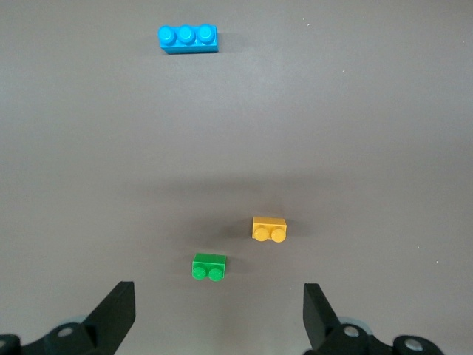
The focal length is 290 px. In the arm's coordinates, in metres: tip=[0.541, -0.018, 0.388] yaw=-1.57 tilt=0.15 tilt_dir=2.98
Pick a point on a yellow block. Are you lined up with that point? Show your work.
Yellow block: pixel (267, 228)
Spot straight below the gripper: (238, 165)
Offset right in the image ≈ 0.052 m
Offset up in the image ≈ -0.112 m
Image right, in the arm's axes = (cos(yaw), sin(yaw)) = (cos(-1.57), sin(-1.57)) = (0.001, -1.000)
Image up, in the arm's axes = (-sin(yaw), cos(yaw)) = (1.000, 0.001)
Move = offset right * image right + offset up * image up = 0.052 * (0.001, -1.000) + (-0.112) * (1.000, 0.001) = (-0.112, -0.052) m
Target = tip + move = (0.541, -0.018) + (-0.112, -0.052) = (0.429, -0.070) m
Distance to move = sqrt((-0.112)^2 + (-0.052)^2) = 0.123 m
Lined up (within 0.02 m)? 0.123 >= 0.02, so no
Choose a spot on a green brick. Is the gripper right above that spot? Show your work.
Green brick: pixel (208, 265)
Spot straight below the gripper: (238, 165)
Offset right in the image ≈ -0.061 m
Offset up in the image ≈ -0.187 m
Image right, in the arm's axes = (cos(yaw), sin(yaw)) = (cos(-1.57), sin(-1.57)) = (0.001, -1.000)
Image up, in the arm's axes = (-sin(yaw), cos(yaw)) = (1.000, 0.001)
Move = offset right * image right + offset up * image up = -0.061 * (0.001, -1.000) + (-0.187) * (1.000, 0.001) = (-0.187, 0.061) m
Target = tip + move = (0.541, -0.018) + (-0.187, 0.061) = (0.354, 0.043) m
Distance to move = sqrt((-0.187)^2 + 0.061^2) = 0.197 m
Lined up (within 0.02 m)? 0.197 >= 0.02, so no
